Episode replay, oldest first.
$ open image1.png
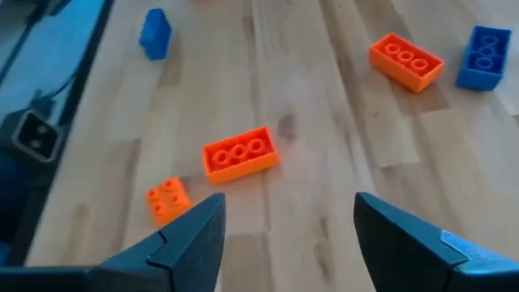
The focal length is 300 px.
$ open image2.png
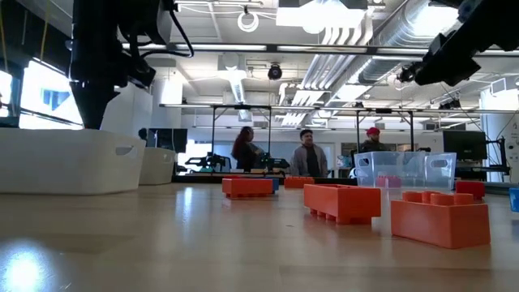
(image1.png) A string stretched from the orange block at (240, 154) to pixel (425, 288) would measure 213 millimetres.
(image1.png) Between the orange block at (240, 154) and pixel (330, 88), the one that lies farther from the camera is pixel (330, 88).
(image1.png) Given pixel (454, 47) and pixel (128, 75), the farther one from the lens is pixel (128, 75).
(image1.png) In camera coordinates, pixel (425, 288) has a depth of 65 millimetres.
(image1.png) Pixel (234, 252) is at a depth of 243 millimetres.
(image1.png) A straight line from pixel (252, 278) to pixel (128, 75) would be 299 millimetres long.
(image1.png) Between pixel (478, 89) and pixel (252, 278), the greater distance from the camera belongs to pixel (478, 89).
